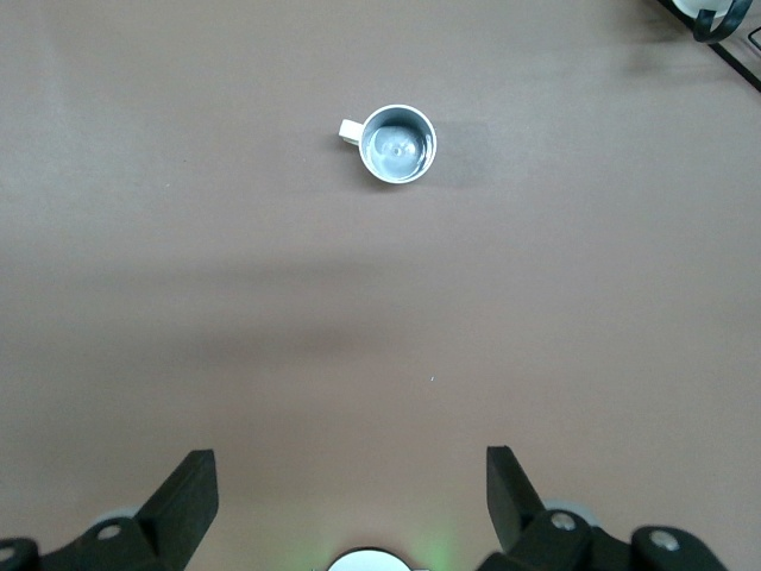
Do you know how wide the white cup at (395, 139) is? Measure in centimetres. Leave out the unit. 8.8
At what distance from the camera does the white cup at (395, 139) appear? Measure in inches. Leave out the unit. 22.2
